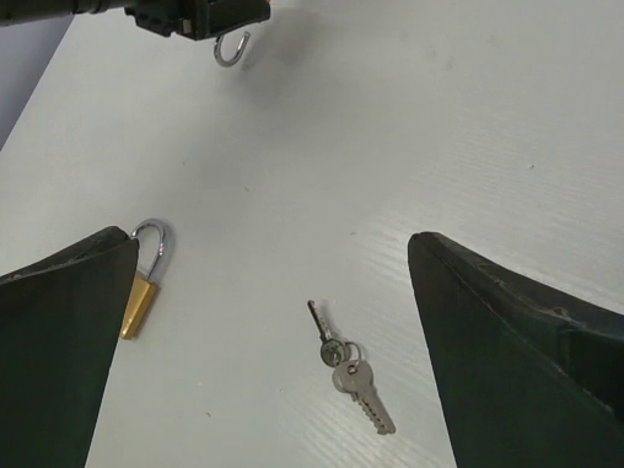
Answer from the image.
**Sweeping left in the camera image, does the gripper travel toward or away from the silver key at pixel 353,375?
A: away from
B: toward**
A

**In an upside-down mirrored copy of this picture, flipped only top to bottom, which half holds the brass padlock at pixel 146,283: left or right?
A: right
B: left**
B

**Taking x as the pixel column, increasing rightward, which object would argmin over x return: the silver key at pixel 353,375 or the brass padlock at pixel 146,283?
A: the silver key
B: the brass padlock**
B

